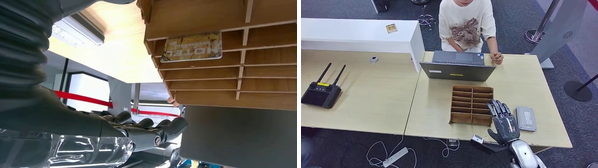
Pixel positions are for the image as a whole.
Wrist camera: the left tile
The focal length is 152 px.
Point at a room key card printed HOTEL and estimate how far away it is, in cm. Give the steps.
Pixel: (193, 47)
Edge pixels: (163, 49), (222, 45)
Size in the image = sqrt((222 - 163)**2 + (49 - 45)**2) = 59 px
Actual size ~ 5.3 cm
Depth = focal length * actual size / size in the image = 152 * 5.3 / 59 = 13.7 cm
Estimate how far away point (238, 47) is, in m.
0.150
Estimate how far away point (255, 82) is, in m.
0.194
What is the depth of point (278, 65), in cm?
17.0
